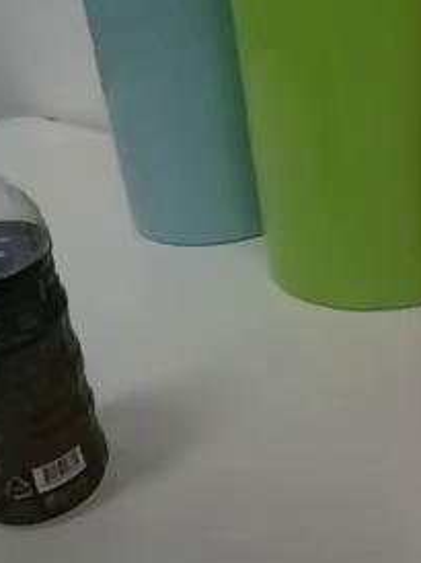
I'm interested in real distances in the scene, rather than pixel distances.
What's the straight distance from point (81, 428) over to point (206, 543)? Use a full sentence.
A string stretched from point (81, 428) to point (206, 543) would measure 2.9 inches.

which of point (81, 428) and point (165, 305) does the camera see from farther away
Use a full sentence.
As for point (81, 428) and point (165, 305), the farther away is point (165, 305).

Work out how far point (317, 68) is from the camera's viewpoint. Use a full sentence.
Relative to the camera, point (317, 68) sits at a depth of 16.8 inches.

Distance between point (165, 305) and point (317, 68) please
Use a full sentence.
The 3D distance between point (165, 305) and point (317, 68) comes to 7.4 inches.

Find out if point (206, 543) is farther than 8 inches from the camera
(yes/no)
Yes.

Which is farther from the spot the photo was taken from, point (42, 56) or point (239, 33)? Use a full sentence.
From the camera's viewpoint, the farther of point (42, 56) and point (239, 33) is point (42, 56).

